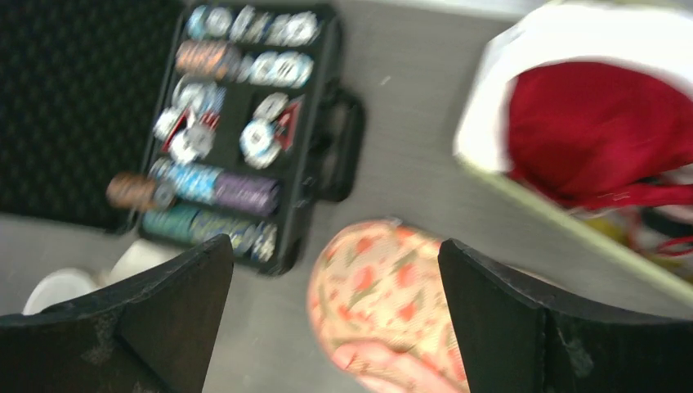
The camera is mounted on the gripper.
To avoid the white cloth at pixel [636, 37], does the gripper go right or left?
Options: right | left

left

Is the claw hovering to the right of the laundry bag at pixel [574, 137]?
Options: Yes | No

No

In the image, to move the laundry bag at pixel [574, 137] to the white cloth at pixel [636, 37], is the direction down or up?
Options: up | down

up

